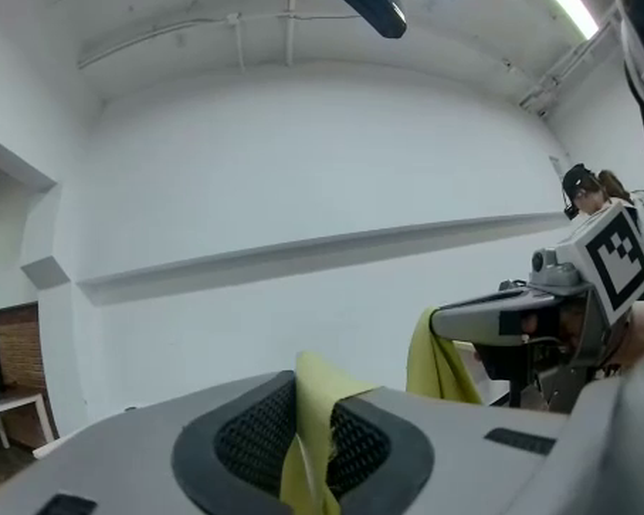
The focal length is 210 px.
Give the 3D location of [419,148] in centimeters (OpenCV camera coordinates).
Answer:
(70.5, -77.8, 140.9)

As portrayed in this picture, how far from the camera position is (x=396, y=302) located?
50.14 inches

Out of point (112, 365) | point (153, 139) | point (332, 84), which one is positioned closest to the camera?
point (112, 365)

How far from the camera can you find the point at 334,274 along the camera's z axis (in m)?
1.247

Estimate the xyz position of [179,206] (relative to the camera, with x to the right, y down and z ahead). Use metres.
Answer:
(-0.790, -0.297, 1.033)

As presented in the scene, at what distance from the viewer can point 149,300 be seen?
1.027 meters

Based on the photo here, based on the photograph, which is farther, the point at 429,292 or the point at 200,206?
the point at 429,292

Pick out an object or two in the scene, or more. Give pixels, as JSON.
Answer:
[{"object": "yellow strip", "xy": [312, 473]}]

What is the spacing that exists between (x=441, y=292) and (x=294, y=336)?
3.254ft

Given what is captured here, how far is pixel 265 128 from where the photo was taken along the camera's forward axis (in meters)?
1.238

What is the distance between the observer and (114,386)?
2.795 feet

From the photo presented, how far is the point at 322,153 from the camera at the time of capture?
4.111 feet

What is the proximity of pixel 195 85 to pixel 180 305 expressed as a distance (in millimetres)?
1677

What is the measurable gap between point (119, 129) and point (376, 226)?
1992 millimetres

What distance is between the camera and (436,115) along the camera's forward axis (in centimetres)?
154.8

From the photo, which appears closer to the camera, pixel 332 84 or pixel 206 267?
pixel 206 267

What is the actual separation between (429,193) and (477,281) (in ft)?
2.399

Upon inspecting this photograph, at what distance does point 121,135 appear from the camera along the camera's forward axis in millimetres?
1070
